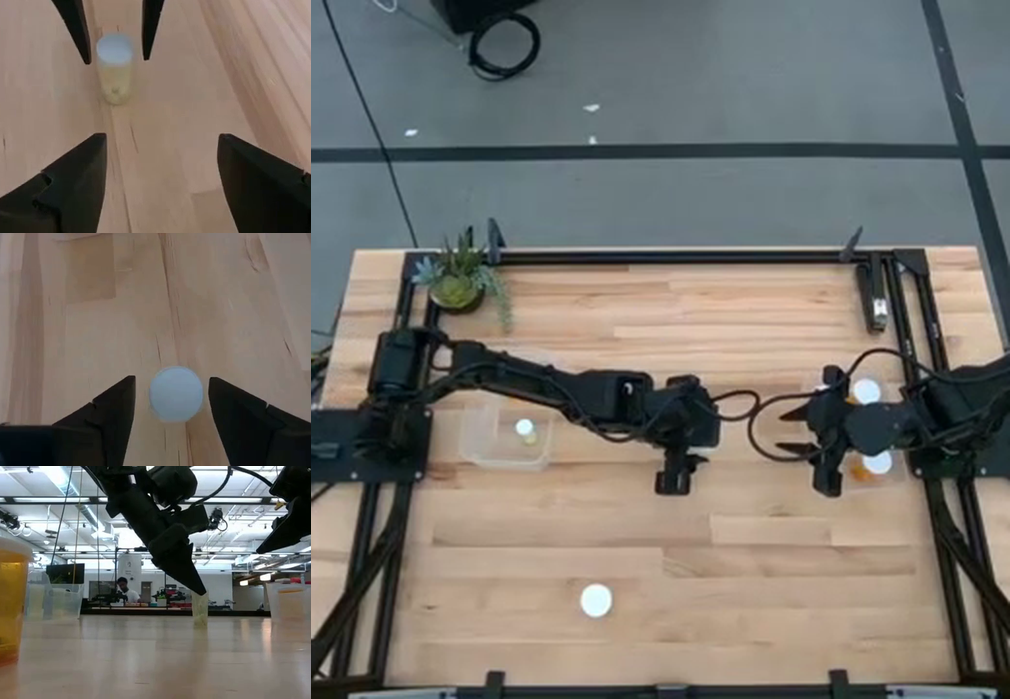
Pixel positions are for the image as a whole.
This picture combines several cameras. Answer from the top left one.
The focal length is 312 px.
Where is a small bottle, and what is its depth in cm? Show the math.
Position in the image: (115, 69)
Edge pixels: (97, 69), (132, 68)
Apparent size = sqrt((132 - 97)**2 + (69 - 68)**2) = 35 px
Actual size ~ 2.7 cm
Distance from the camera = focal length * actual size / apparent size = 312 * 2.7 / 35 = 24.1 cm
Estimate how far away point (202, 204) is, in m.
0.226
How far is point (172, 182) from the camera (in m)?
0.234
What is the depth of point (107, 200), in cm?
22.5
